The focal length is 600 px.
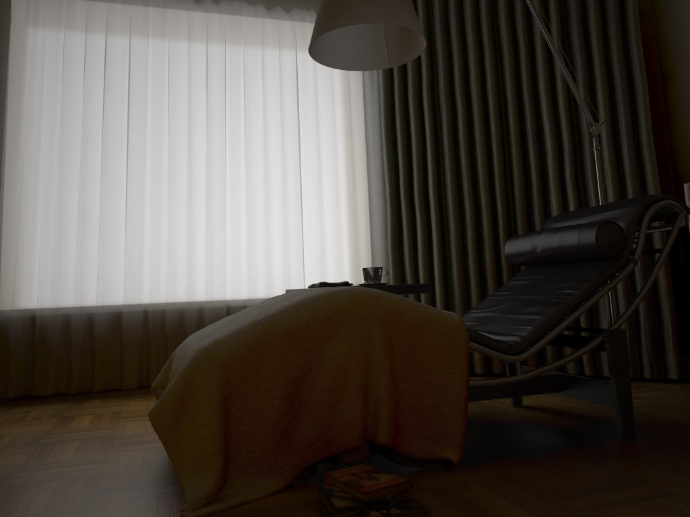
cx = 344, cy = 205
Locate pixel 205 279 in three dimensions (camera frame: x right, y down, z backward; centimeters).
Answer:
(-79, 42, -336)

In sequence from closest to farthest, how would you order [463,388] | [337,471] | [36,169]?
[337,471], [463,388], [36,169]

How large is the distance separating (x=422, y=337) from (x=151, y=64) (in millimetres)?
2500

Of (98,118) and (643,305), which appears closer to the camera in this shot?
(643,305)

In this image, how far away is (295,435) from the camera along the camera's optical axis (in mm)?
1573

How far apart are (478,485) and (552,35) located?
2.60m

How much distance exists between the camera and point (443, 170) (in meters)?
3.57

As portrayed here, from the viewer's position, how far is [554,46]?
268 centimetres

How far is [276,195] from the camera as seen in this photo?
3570 millimetres

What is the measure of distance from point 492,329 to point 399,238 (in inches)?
62.6

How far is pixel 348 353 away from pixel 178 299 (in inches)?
75.8

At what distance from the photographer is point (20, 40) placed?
325 centimetres

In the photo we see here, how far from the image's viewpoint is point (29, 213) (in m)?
3.13

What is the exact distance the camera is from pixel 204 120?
11.5 ft

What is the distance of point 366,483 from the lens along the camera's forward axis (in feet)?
4.30

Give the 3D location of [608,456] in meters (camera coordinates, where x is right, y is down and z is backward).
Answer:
(0.75, 0.72, -1.70)

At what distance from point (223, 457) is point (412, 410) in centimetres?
53

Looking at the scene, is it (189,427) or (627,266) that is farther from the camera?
(627,266)

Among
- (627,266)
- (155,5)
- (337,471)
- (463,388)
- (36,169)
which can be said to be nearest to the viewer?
(337,471)

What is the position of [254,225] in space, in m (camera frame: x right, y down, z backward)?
(-0.53, 0.12, -3.48)

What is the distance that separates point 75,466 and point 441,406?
45.0 inches

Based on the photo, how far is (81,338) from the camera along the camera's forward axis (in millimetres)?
3111

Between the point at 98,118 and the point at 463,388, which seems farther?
the point at 98,118
